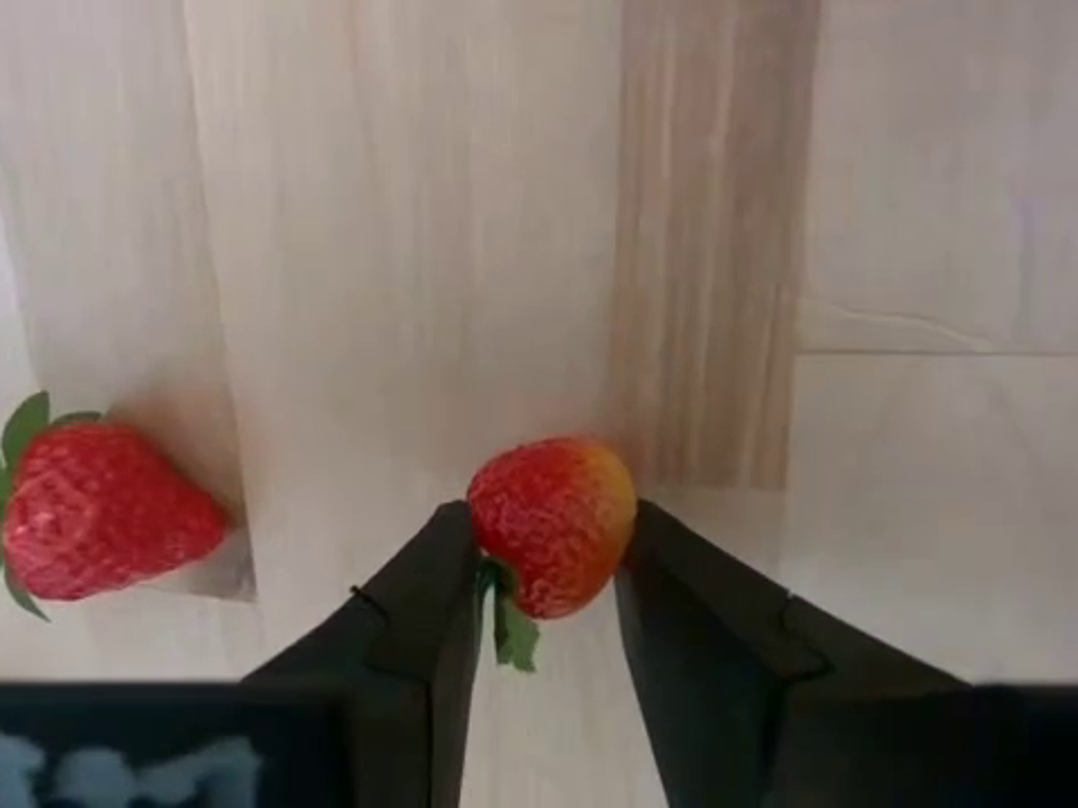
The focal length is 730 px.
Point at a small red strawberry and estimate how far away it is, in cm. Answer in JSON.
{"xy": [553, 521], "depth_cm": 9.1}
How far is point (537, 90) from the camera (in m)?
0.10
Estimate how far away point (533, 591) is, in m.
0.09
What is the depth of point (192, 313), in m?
0.13
